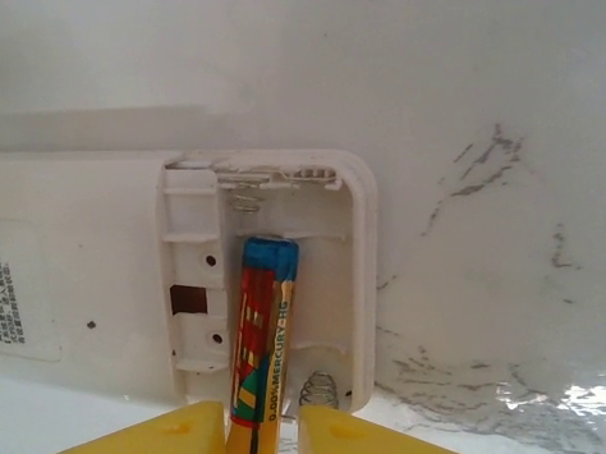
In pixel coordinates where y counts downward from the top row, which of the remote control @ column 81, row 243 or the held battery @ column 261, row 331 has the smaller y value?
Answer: the remote control
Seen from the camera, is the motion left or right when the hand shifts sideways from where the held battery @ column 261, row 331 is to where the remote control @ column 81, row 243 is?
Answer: left
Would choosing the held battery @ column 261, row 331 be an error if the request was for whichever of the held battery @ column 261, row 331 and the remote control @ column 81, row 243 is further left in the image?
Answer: yes
